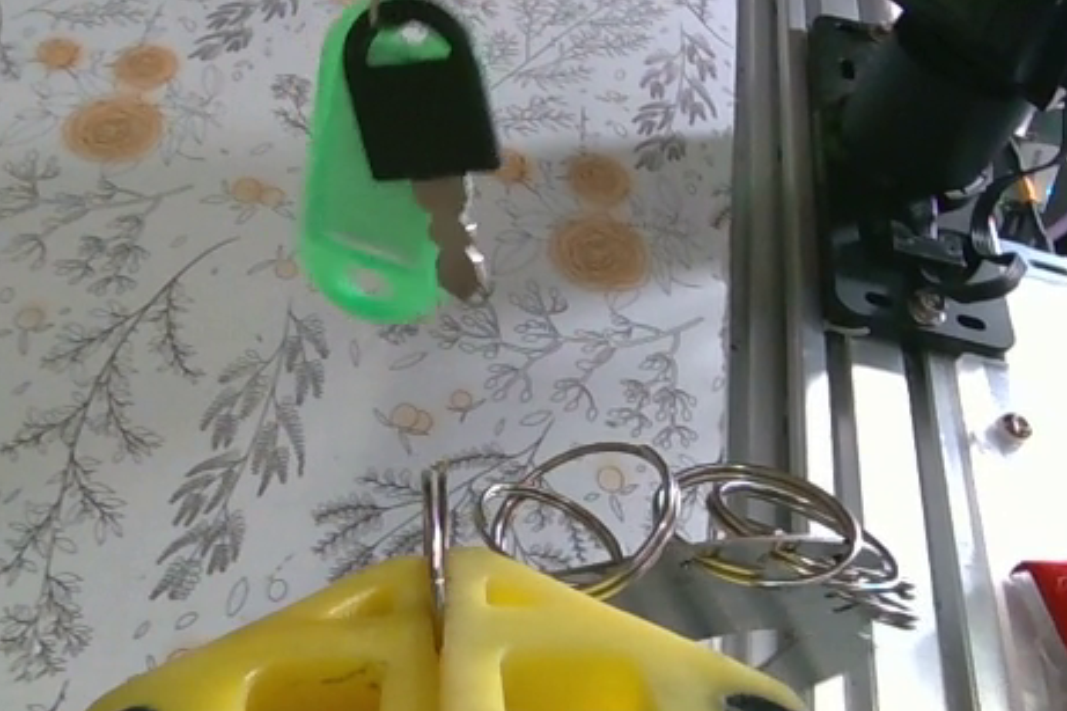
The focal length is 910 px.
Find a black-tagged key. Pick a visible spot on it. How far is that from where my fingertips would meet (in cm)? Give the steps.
Where the fingertips would meet: at (441, 600), depth ≈ 9.4 cm
Black-tagged key: at (424, 119), depth ≈ 10.7 cm
Ahead = object depth - fingertip depth = 10.7 - 9.4 = 1.3 cm
Right of the fingertips ≈ -0.2 cm
Down from the fingertips ≈ -5.2 cm
Total distance = sqrt(ahead^2 + right^2 + down^2) = sqrt(1.3^2 + (-0.2)^2 + (-5.2)^2) = 5.4 cm
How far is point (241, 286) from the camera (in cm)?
32.5
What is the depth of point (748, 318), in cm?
34.2
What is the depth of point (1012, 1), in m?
0.290
